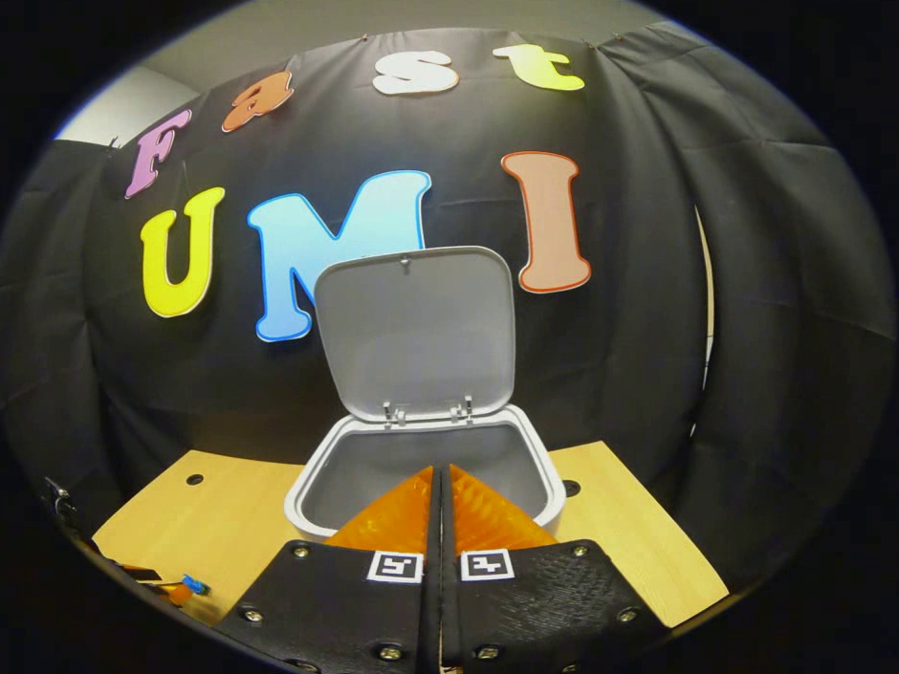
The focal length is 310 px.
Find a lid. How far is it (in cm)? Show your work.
Pixel: (413, 307)
Edges: (323, 346), (513, 325)
Apparent span = √((513 - 323)² + (346 - 325)²) = 191 px
Actual span ≈ 18.8 cm
Distance = focal length × actual span / apparent span = 310 × 18.8 / 191 = 30.5 cm
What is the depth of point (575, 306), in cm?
52.3
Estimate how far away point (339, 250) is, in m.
0.47
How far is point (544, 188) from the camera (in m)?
0.47
